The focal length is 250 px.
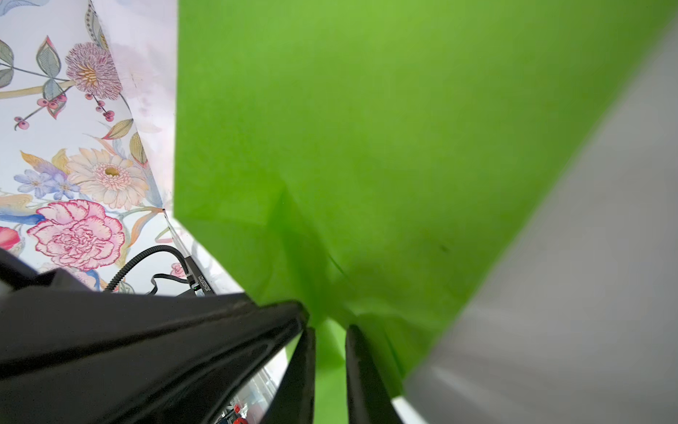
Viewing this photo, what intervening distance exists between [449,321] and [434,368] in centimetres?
1.9

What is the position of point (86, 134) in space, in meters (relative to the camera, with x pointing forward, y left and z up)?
(0.447, 0.492, 0.141)

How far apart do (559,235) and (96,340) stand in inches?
3.99

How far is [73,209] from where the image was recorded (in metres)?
0.47

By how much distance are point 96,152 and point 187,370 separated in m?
0.62

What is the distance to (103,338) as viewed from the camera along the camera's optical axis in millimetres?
60

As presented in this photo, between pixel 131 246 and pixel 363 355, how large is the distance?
0.69 meters

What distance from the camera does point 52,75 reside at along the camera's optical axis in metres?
0.40

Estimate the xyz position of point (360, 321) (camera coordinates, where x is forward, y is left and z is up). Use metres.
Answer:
(0.090, -0.007, -0.037)

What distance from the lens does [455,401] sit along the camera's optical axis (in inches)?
2.79

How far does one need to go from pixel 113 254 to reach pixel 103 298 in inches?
25.52

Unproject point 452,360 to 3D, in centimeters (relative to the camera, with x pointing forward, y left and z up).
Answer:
(6.7, -2.9, -3.6)

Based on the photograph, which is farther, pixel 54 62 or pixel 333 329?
pixel 54 62

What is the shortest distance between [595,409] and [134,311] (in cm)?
10.5

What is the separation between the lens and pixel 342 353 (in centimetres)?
9.8

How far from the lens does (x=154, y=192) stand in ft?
1.81

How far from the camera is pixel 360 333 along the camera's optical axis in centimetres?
8.8

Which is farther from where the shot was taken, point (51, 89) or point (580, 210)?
point (51, 89)

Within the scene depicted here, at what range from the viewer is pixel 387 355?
3.37 inches

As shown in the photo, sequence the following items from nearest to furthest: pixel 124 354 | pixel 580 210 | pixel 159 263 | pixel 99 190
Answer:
pixel 580 210 → pixel 124 354 → pixel 99 190 → pixel 159 263

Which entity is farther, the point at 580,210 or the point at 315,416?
the point at 315,416

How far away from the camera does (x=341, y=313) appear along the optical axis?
3.79 inches

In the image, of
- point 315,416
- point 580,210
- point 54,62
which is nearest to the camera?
point 580,210
